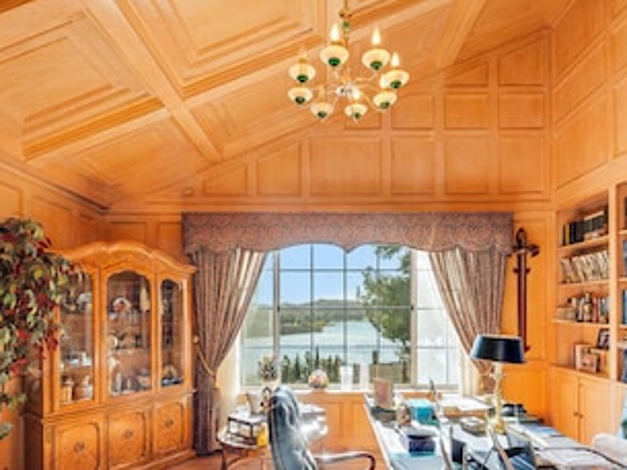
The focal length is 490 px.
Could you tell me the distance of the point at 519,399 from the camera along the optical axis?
15.4 feet

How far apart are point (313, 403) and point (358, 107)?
10.2ft

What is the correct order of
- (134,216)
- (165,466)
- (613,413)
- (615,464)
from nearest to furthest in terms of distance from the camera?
(615,464), (613,413), (165,466), (134,216)

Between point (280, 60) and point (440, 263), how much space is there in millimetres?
2460

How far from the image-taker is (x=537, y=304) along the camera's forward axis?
4.81m

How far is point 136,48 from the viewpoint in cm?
303

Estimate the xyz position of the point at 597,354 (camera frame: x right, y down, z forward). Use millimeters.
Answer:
(2491, 1066, 4146)

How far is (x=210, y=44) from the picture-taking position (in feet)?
11.1

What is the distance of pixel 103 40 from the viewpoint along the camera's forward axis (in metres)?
2.96

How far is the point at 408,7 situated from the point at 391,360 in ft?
10.6

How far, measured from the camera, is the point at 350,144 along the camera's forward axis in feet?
16.6

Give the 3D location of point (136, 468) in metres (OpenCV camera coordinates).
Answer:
(-1.51, 2.03, 4.02)

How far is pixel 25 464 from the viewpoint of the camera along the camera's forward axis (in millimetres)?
3580

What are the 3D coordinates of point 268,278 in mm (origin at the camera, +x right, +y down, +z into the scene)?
(-473, 503, 5265)

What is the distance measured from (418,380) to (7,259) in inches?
151

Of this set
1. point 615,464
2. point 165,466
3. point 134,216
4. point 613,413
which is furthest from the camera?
point 134,216

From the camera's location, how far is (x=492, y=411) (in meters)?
2.34

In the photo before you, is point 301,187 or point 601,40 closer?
point 601,40

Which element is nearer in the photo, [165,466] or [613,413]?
[613,413]

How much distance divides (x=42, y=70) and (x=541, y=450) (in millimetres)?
3426

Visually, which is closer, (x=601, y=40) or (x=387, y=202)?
(x=601, y=40)

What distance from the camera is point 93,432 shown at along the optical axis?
12.5 feet

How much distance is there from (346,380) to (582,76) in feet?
11.7
